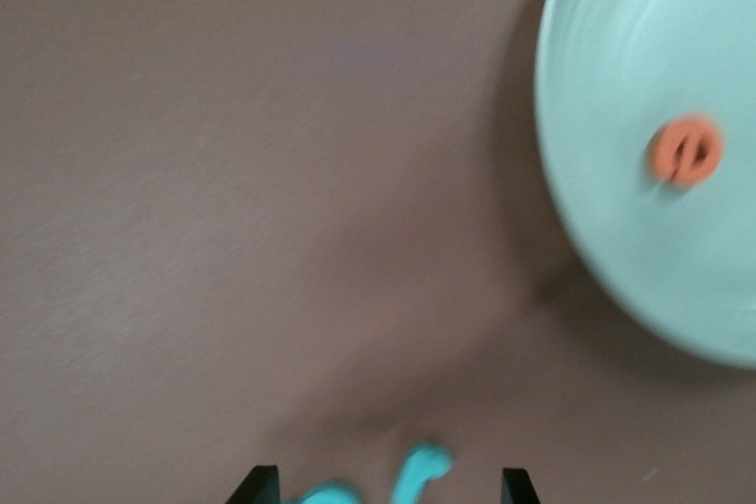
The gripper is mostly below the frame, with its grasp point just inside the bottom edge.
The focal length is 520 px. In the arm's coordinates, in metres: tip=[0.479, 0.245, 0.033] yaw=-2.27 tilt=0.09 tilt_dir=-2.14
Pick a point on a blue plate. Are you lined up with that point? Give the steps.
Blue plate: at (730, 264)
Going straight down, the gripper lands at: (390, 442)
Error right in the picture ≈ 0.136 m
Error up in the picture ≈ 0.068 m
Picture right, in the arm's axes = (cos(yaw), sin(yaw)) = (cos(-2.27), sin(-2.27)) = (-0.644, -0.765)
Picture up, in the arm's axes = (-sin(yaw), cos(yaw)) = (0.765, -0.644)
Move = error right × picture right + error up × picture up = 0.136 × (-0.644, -0.765) + 0.068 × (0.765, -0.644) = (-0.036, -0.148) m
Goal = tip + move = (0.479, 0.245) + (-0.036, -0.148) = (0.443, 0.097) m
Length of the move = √((-0.036)² + (-0.148)²) = 0.152 m
Lined up (within 0.02 m)? 0.152 ≥ 0.02, so no
